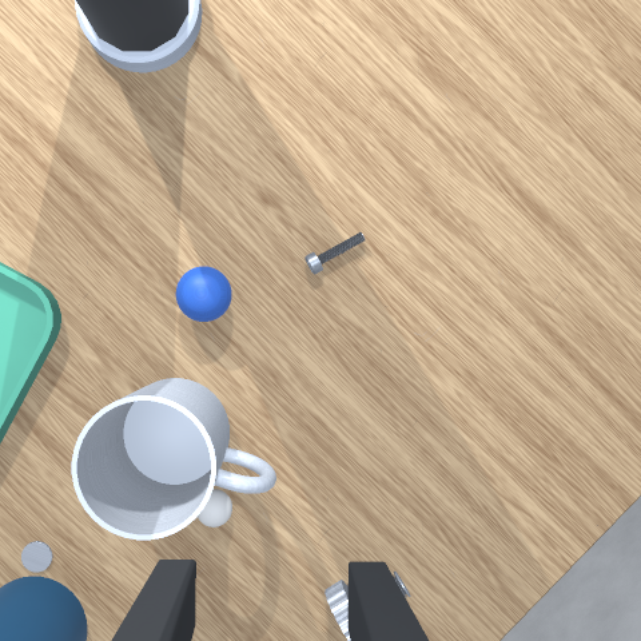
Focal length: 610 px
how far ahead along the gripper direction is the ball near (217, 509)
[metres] Close to 0.294 m.
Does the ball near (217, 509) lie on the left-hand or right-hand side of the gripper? My answer: left.
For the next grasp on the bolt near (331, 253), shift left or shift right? That's right.
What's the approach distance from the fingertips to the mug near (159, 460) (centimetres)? 31.6 cm or so.
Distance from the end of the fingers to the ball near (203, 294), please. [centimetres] roughly 29.7 cm
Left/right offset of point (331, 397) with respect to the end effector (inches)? It comes to 1.7 in to the right.
